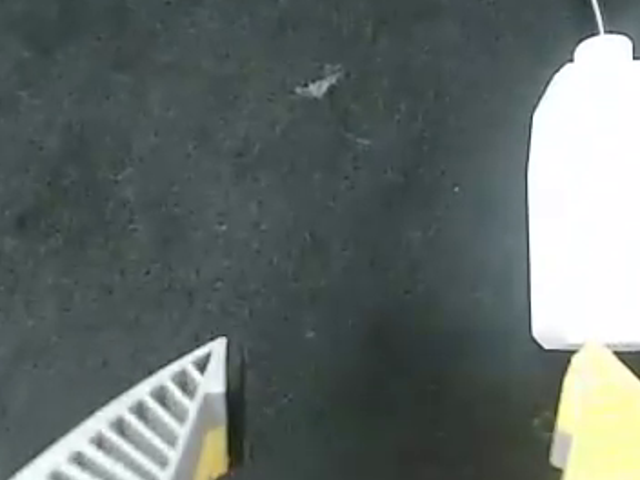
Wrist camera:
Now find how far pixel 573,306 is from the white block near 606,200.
My estimate is 0.018 metres.

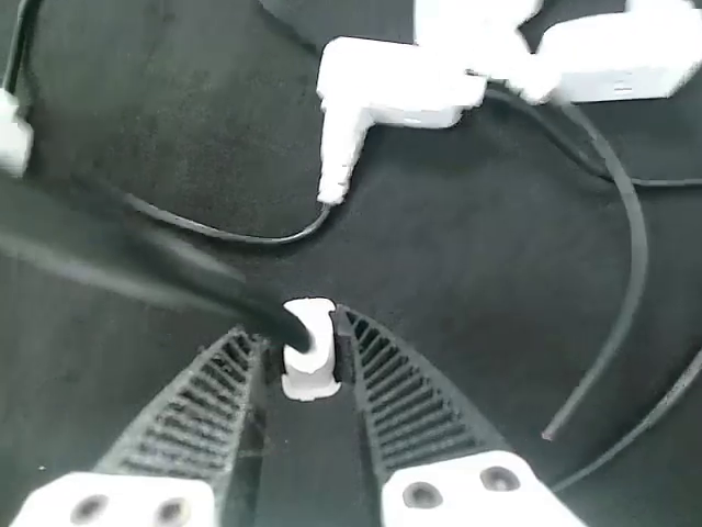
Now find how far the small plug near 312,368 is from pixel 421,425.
My estimate is 0.035 metres.

